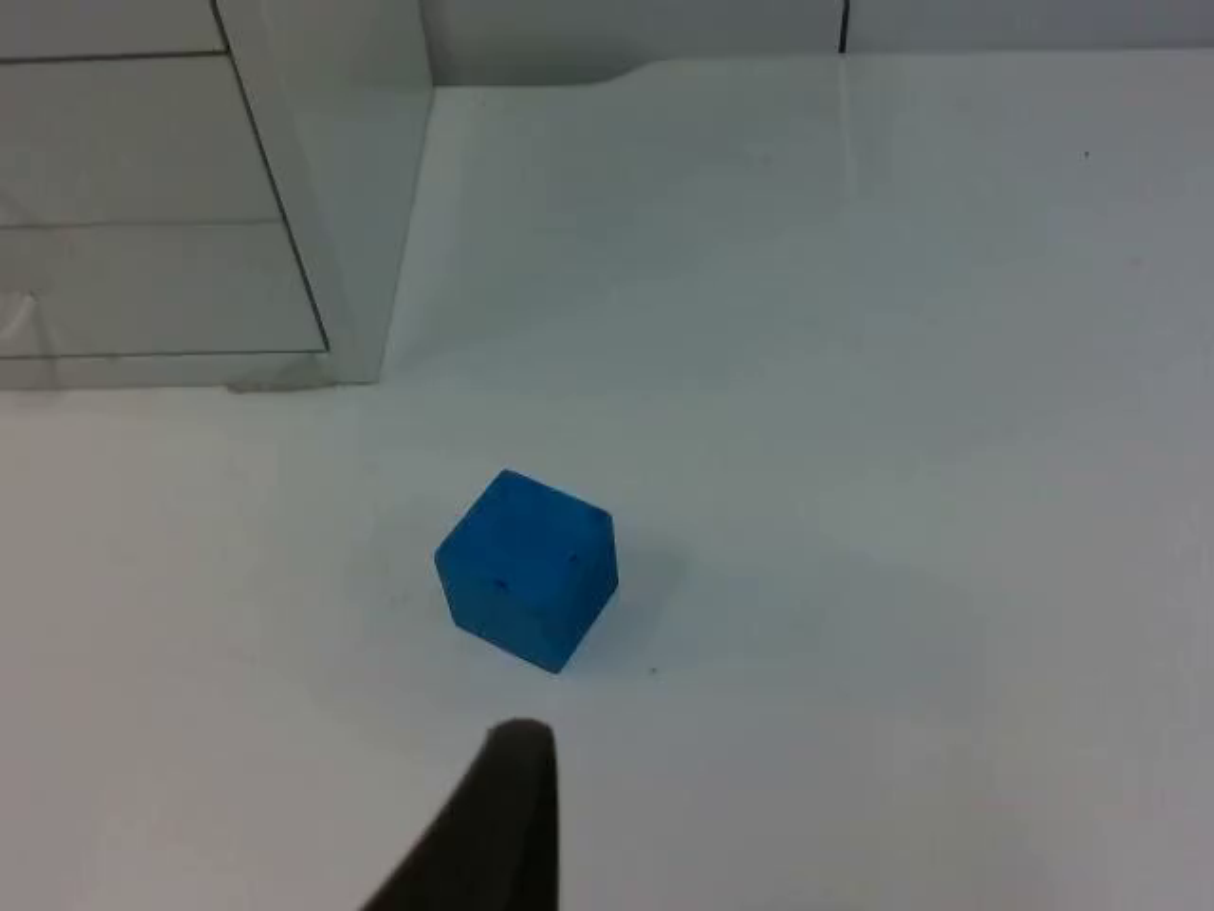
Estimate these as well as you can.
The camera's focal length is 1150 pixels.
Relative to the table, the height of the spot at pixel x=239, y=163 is 12.6 cm.
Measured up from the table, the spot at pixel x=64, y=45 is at 18.0 cm.
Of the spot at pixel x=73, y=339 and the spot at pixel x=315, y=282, the spot at pixel x=315, y=282 is higher.
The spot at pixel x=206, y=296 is 5.9 cm above the table.
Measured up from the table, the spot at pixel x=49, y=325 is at 4.6 cm.
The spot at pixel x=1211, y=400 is 0.0 cm above the table.
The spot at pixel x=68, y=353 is 2.8 cm above the table.
